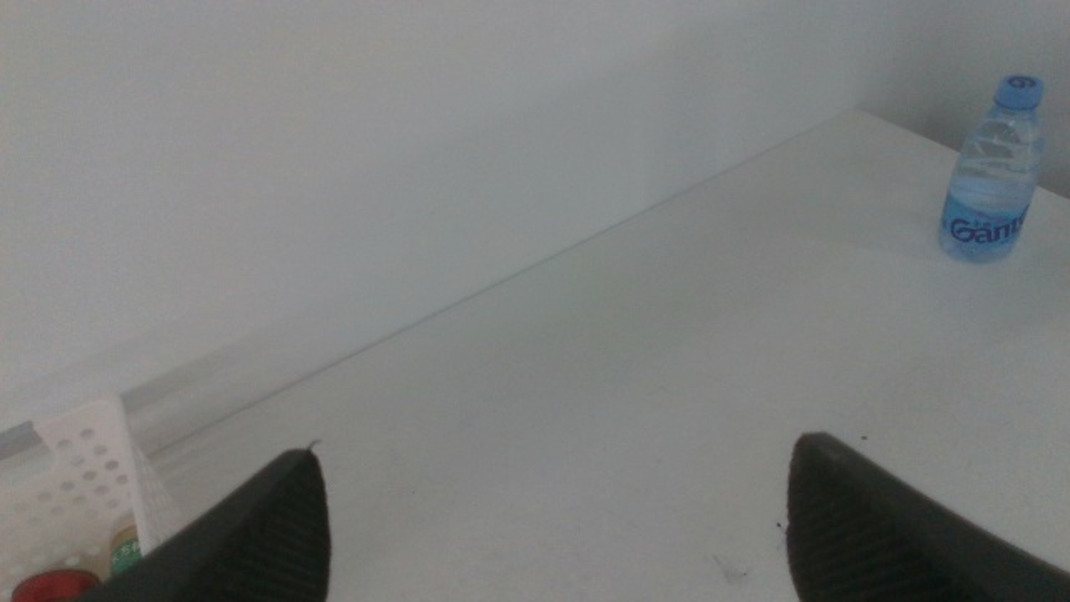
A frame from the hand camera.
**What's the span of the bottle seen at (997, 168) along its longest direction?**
about 16.4 cm

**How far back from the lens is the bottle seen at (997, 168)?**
about 61.7 cm

